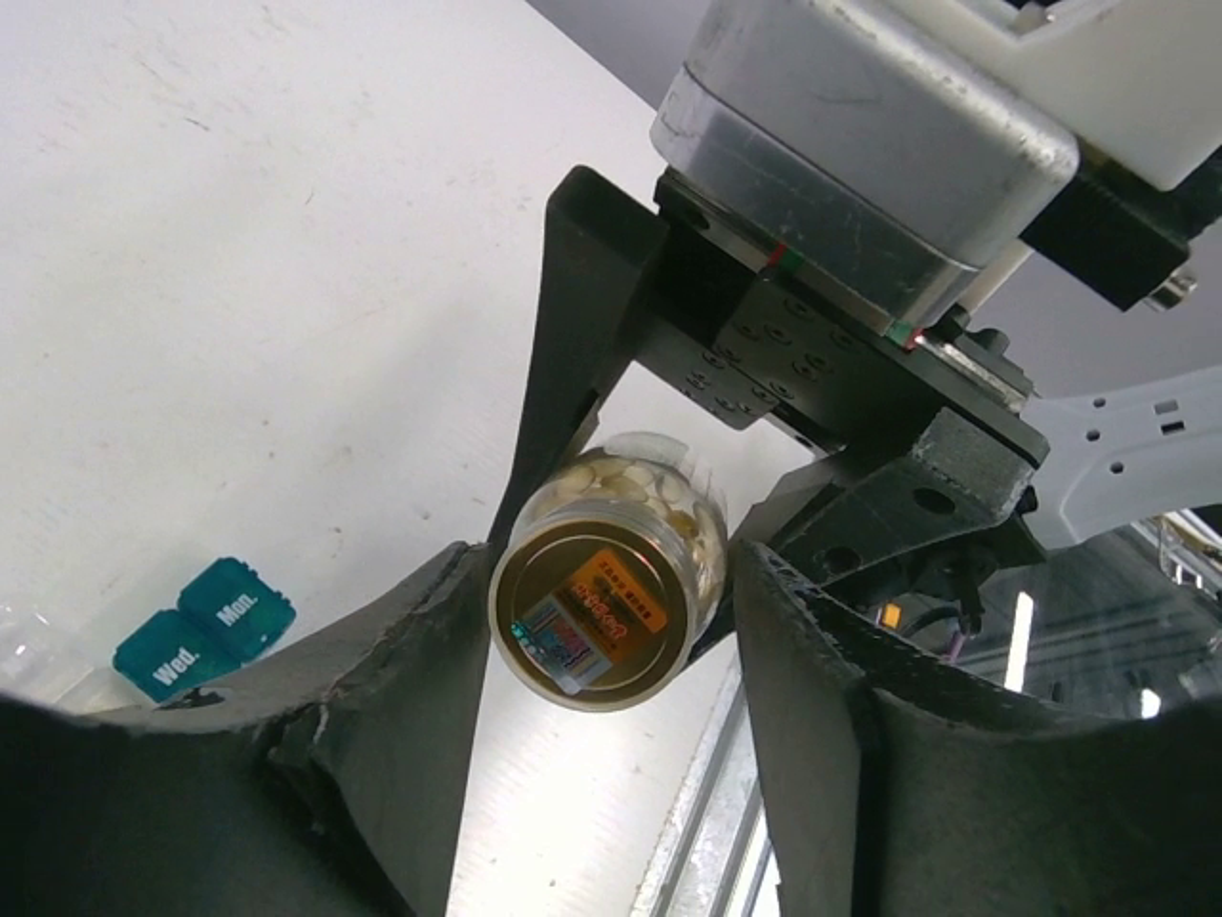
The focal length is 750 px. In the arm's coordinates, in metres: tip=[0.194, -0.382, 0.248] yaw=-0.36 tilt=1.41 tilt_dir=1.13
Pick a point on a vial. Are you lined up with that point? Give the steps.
Vial: at (608, 577)
Spot straight below the gripper: (612, 556)
Gap right in the picture ≈ -0.003 m
Gap up in the picture ≈ -0.006 m
Picture right, in the arm's axes = (cos(yaw), sin(yaw)) = (cos(-0.36), sin(-0.36)) = (0.936, -0.352)
Picture up, in the arm's axes = (-sin(yaw), cos(yaw)) = (0.352, 0.936)
Move = gap right · picture right + gap up · picture up = -0.003 · (0.936, -0.352) + (-0.006) · (0.352, 0.936) = (-0.005, -0.005) m
Goal = tip + move = (0.194, -0.382) + (-0.005, -0.005) = (0.189, -0.387) m
Distance to move = √((-0.005)² + (-0.005)²) = 0.007 m
Lined up (within 0.02 m)? 0.007 < 0.02, so yes
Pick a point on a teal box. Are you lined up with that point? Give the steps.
Teal box: at (226, 600)
Spot straight below the gripper: (612, 556)
Gap right in the picture ≈ -0.073 m
Gap up in the picture ≈ 0.041 m, ignoring height (the point only appears below the landing spot because of the viewpoint)
Picture right, in the arm's axes = (cos(yaw), sin(yaw)) = (cos(-0.36), sin(-0.36)) = (0.936, -0.352)
Picture up, in the arm's axes = (-sin(yaw), cos(yaw)) = (0.352, 0.936)
Move = gap right · picture right + gap up · picture up = -0.073 · (0.936, -0.352) + 0.041 · (0.352, 0.936) = (-0.054, 0.064) m
Goal = tip + move = (0.194, -0.382) + (-0.054, 0.064) = (0.140, -0.318) m
Distance to move = √((-0.054)² + 0.064²) = 0.084 m
Lined up (within 0.02 m)? 0.084 ≥ 0.02, so no
